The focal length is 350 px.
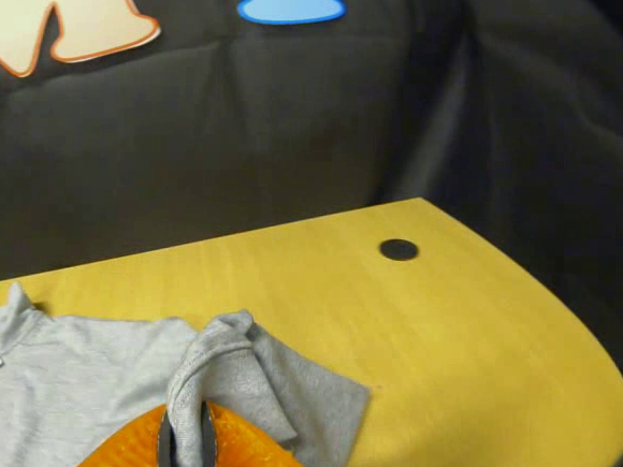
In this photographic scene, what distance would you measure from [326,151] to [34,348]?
1.740ft

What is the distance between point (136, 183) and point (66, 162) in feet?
0.38

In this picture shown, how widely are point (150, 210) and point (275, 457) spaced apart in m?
0.48

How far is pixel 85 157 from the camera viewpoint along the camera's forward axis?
0.41 metres

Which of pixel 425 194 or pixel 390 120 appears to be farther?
pixel 425 194

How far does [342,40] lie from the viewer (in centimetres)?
50.2

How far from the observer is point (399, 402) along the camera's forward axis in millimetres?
252

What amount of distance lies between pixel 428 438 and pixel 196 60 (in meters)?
0.56

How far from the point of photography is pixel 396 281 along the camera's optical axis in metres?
0.41

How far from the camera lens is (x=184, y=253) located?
0.49m

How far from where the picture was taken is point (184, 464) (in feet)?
0.26

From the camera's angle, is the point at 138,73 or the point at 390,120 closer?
the point at 138,73

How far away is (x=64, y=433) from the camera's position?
17.8cm

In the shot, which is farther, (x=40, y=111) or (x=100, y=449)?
(x=40, y=111)

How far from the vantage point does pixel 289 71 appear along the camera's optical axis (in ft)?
1.59

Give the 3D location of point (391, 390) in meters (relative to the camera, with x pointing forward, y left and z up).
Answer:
(0.264, -0.079, -0.144)

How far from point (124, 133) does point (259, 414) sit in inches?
17.68

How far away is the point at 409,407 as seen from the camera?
246 millimetres

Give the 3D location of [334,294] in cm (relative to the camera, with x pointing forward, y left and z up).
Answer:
(38.6, -2.8, -7.6)

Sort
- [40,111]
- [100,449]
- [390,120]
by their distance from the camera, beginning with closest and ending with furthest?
[100,449] → [40,111] → [390,120]

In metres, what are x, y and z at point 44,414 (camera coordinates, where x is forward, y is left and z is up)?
(0.191, 0.213, -0.182)

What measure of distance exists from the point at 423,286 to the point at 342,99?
1.152 ft

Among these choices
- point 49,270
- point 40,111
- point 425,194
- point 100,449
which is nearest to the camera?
point 100,449
